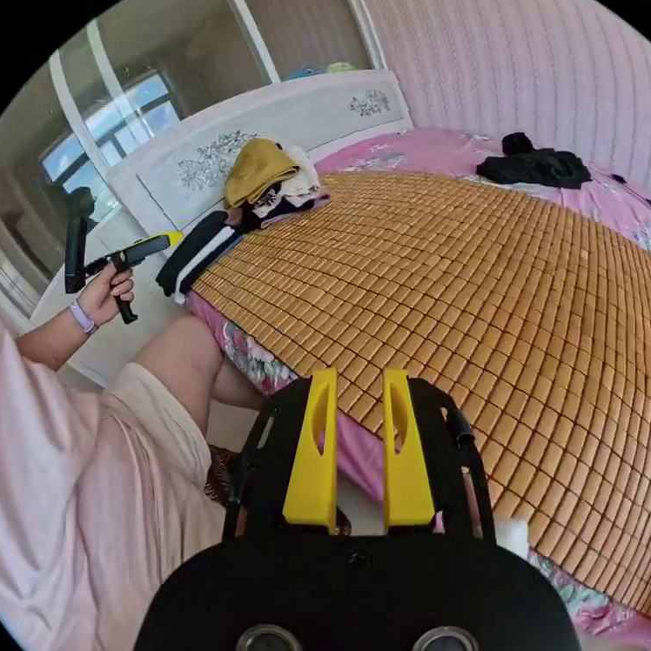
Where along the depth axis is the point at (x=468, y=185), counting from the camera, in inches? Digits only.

23.0

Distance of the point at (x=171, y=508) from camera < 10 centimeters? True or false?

false

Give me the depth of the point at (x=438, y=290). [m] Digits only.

0.355

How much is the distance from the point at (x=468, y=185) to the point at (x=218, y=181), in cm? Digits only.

90.6

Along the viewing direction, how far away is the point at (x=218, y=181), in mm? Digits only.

889

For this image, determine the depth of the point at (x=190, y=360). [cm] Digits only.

43.4

